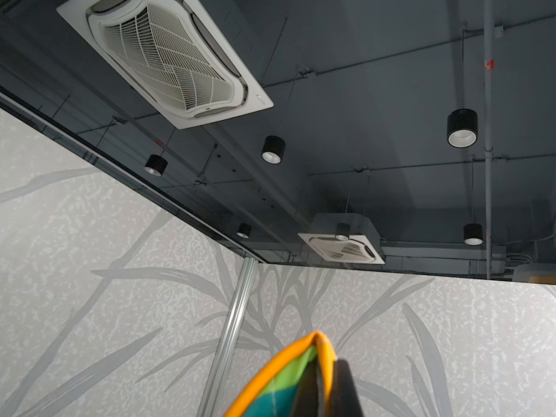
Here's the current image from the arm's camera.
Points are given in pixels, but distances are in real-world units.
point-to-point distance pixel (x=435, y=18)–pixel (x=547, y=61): 0.92 m.
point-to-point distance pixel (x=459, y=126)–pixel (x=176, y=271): 1.63 m.
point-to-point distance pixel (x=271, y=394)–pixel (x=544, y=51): 2.91 m.
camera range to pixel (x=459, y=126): 1.61 m.
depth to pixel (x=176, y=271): 0.79 m.
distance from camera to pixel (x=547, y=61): 1.98 m.
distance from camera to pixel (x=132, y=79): 2.26 m.
